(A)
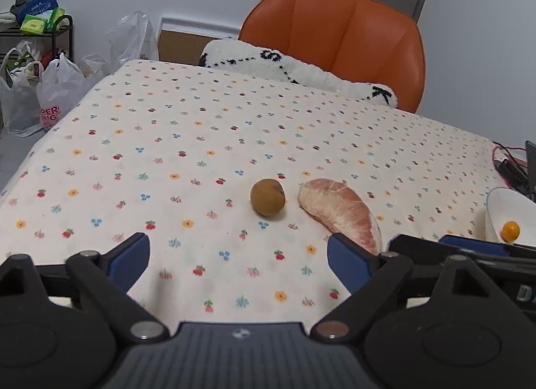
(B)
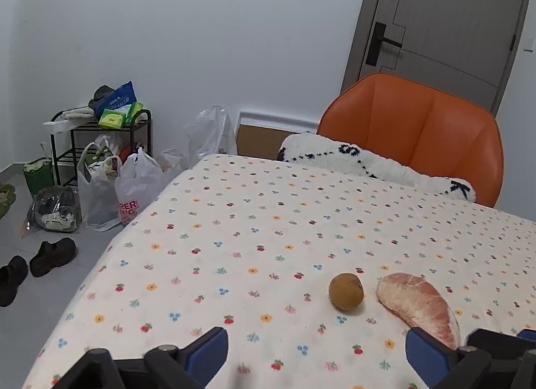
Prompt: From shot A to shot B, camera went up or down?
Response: Up.

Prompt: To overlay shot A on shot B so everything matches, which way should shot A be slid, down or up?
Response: Down.

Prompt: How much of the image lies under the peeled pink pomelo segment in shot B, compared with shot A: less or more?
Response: Less.

